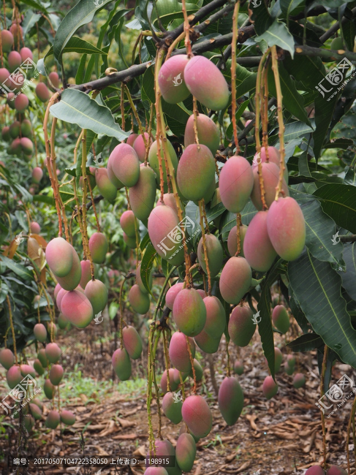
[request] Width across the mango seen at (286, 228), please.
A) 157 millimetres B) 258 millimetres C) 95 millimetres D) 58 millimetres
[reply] D) 58 millimetres
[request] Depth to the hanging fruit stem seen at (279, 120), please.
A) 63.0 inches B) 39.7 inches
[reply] B) 39.7 inches
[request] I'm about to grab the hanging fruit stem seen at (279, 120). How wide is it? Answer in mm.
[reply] 6 millimetres
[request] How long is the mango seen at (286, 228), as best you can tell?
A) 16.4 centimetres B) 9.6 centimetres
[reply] B) 9.6 centimetres
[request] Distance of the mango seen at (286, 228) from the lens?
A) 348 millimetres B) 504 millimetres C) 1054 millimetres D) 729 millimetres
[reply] C) 1054 millimetres
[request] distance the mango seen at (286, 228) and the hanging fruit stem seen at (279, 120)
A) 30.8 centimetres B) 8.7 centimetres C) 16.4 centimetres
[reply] C) 16.4 centimetres
